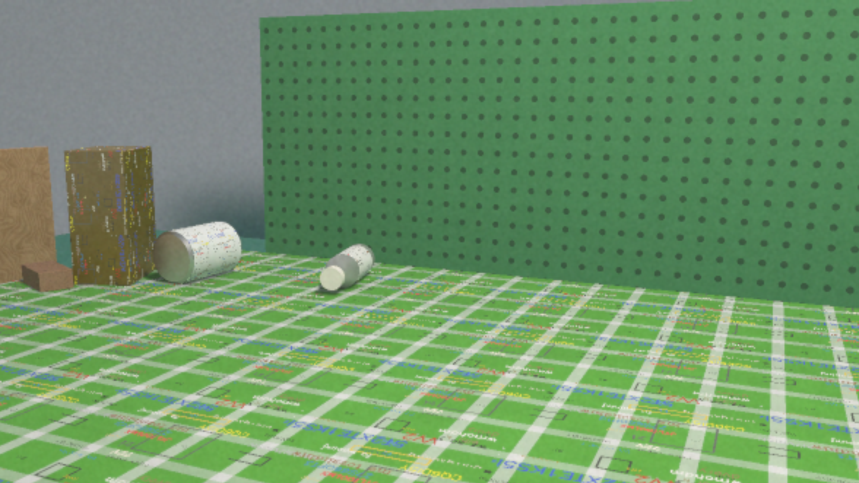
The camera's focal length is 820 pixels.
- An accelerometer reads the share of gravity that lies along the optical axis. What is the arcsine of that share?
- 10 deg
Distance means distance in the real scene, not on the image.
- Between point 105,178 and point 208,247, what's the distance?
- 16.0 cm
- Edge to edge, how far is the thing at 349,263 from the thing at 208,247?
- 14.6 cm
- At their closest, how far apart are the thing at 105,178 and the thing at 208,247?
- 2.2 cm
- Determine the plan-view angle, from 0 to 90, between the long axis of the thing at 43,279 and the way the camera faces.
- 42 deg
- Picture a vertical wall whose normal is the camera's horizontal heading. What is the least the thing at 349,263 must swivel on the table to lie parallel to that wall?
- 79 deg
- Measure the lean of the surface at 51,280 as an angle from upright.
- 0 deg
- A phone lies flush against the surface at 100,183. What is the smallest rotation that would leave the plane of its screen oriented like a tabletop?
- 90 deg
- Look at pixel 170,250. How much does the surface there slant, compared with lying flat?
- 90 deg
